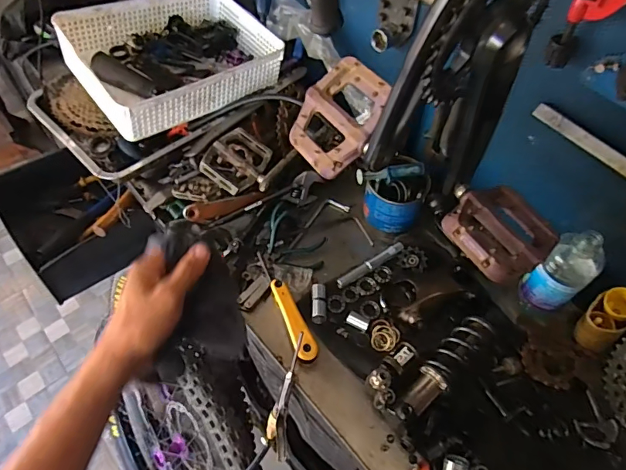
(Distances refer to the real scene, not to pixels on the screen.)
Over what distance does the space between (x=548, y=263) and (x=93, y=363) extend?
0.578 metres

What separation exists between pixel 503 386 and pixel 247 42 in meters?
0.773

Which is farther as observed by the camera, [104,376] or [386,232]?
[386,232]

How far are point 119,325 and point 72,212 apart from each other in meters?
0.793

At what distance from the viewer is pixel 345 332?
0.663 meters

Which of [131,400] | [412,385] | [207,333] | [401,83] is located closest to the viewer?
[401,83]

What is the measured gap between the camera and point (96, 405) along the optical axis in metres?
0.382

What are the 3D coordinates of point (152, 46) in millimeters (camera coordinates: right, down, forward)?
(-300, -352, 833)

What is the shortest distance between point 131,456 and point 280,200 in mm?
961

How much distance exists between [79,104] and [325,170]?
1.863 ft

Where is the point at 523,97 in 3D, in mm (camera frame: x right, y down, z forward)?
(280, -183, 592)

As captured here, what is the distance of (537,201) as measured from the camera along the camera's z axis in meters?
0.683

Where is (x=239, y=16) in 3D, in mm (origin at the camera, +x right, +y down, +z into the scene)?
(-146, -437, 892)

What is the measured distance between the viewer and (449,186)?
0.473 meters

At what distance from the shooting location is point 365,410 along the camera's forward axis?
60.6cm

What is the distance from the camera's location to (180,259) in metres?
0.445

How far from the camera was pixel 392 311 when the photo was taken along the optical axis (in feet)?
2.167

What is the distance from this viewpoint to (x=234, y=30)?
0.896 m

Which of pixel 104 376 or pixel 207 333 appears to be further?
pixel 207 333

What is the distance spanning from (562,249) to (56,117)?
2.725 ft

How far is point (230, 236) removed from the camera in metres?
0.728

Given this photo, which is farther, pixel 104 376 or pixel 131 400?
pixel 131 400

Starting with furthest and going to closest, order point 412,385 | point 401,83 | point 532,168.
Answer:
point 532,168
point 412,385
point 401,83
